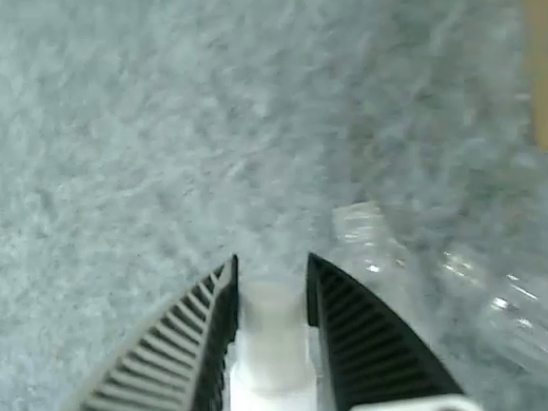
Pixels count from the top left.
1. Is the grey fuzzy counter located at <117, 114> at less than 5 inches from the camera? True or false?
False.
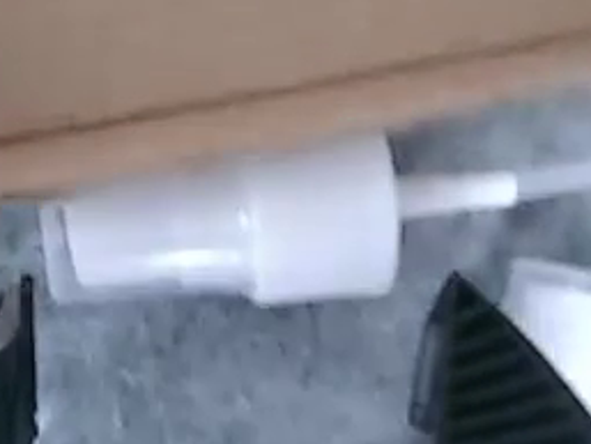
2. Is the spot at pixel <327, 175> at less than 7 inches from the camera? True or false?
True.
